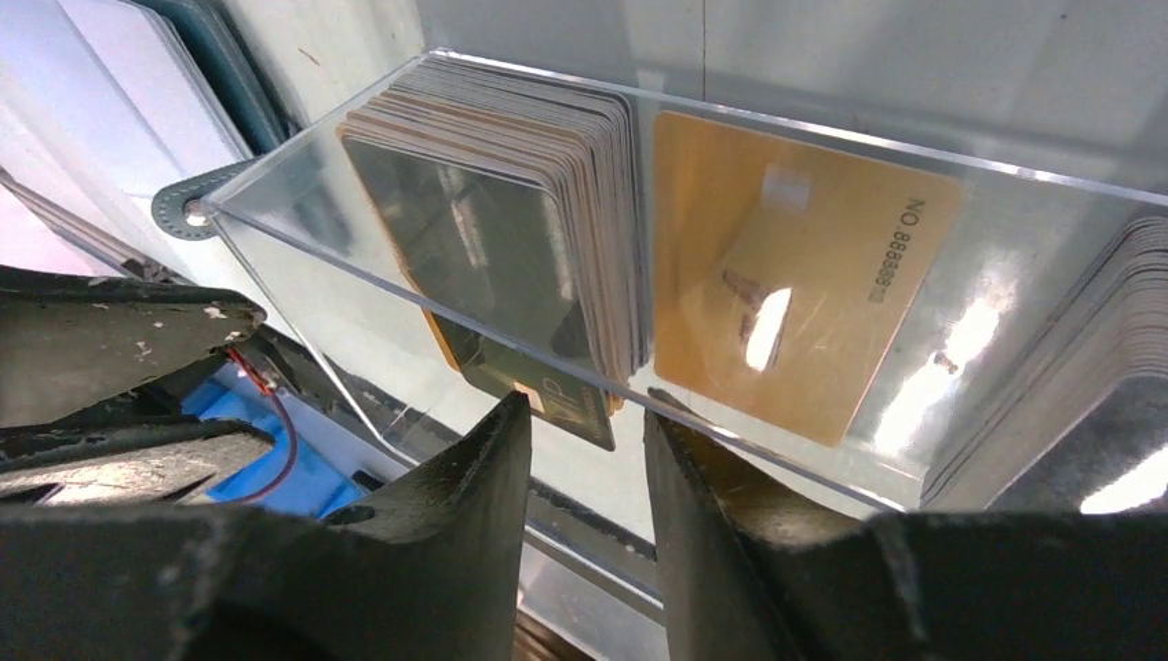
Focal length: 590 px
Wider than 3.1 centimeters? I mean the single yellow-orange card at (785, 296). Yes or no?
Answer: Yes
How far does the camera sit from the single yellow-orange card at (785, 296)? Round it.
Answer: 13 centimeters or so.
